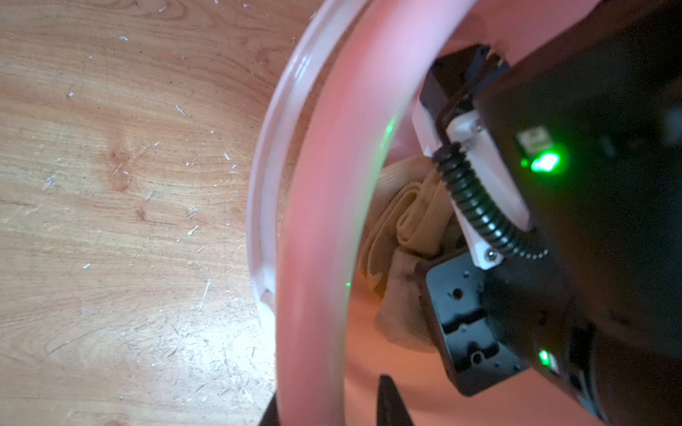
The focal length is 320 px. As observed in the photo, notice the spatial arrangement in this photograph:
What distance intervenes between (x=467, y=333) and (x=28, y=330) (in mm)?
266

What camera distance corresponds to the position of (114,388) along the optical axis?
222 millimetres

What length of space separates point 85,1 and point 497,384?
1.025ft

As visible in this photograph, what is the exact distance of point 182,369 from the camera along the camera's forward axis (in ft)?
0.766

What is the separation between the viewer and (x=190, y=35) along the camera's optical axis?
0.206m

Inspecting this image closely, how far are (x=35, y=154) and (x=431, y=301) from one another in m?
0.243

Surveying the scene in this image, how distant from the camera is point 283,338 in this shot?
6.5 centimetres

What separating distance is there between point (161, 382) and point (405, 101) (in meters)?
0.257

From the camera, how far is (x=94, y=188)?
20.3 cm

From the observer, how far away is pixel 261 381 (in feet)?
0.826

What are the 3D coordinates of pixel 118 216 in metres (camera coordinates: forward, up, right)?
(0.209, -0.002, -0.144)

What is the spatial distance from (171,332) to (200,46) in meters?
0.184

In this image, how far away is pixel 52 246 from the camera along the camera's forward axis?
0.658ft

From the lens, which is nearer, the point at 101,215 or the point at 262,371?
the point at 101,215

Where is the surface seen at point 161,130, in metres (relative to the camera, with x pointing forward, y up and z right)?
(0.209, 0.050, -0.117)

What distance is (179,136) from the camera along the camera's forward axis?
21.2 centimetres

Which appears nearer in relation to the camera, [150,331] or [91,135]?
[91,135]

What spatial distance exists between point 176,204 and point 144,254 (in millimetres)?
38

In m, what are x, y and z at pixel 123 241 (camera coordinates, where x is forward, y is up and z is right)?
(0.211, -0.017, -0.143)

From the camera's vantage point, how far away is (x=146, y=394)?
0.229 meters

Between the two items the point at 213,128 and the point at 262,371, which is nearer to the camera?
the point at 213,128
